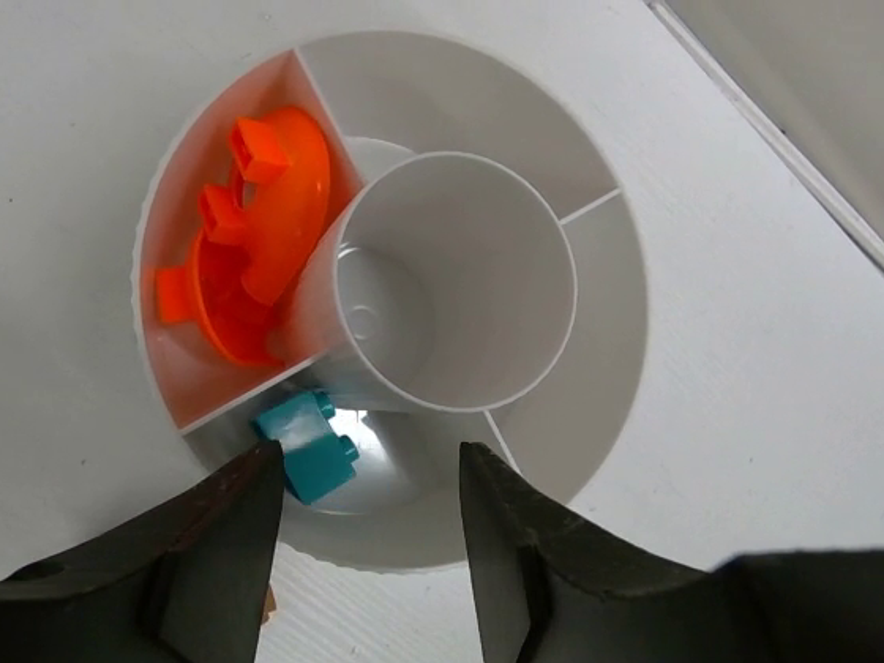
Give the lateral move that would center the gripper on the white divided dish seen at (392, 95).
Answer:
Right: 0.6cm.
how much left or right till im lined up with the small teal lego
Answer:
Left: 1.5cm.
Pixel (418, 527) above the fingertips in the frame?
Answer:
No.
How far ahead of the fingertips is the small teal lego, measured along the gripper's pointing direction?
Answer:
Roughly 1.8cm.
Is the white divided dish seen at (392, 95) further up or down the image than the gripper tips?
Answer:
Up.
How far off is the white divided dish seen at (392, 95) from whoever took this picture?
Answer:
Roughly 18.4cm.
